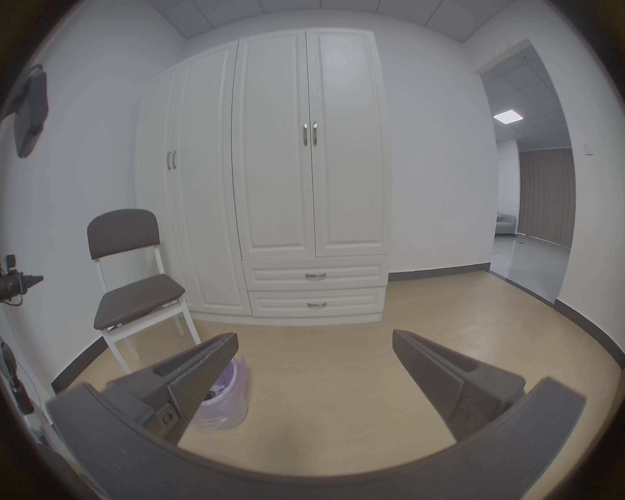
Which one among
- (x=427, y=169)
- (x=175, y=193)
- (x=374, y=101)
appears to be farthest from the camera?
(x=427, y=169)

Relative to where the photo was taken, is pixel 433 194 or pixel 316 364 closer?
pixel 316 364

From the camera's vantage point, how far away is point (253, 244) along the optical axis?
853 millimetres

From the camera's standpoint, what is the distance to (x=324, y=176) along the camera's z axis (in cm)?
76.0

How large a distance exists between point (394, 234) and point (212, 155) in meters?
1.440

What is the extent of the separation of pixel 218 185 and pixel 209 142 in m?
0.247

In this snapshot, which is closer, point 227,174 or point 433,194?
point 227,174

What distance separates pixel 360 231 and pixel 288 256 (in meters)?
0.391

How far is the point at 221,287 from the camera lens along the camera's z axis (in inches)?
36.53

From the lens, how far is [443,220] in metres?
1.324

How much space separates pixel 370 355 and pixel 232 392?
647mm

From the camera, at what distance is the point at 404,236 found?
138.0cm

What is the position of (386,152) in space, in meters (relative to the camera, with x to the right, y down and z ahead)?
(0.362, -0.480, 0.716)

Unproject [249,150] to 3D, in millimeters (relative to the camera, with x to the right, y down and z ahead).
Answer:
(-308, -491, 725)

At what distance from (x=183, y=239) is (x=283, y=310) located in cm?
73.9

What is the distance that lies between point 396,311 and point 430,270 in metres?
0.742

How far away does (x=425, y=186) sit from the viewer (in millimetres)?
1247

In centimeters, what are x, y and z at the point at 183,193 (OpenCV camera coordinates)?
(-72.6, -32.2, 77.8)

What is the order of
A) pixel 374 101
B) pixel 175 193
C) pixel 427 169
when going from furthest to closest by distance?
pixel 427 169, pixel 175 193, pixel 374 101

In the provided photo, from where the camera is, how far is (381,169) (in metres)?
0.740

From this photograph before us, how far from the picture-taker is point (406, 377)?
57.9cm

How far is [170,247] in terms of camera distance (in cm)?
86.7

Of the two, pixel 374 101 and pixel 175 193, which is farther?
pixel 175 193
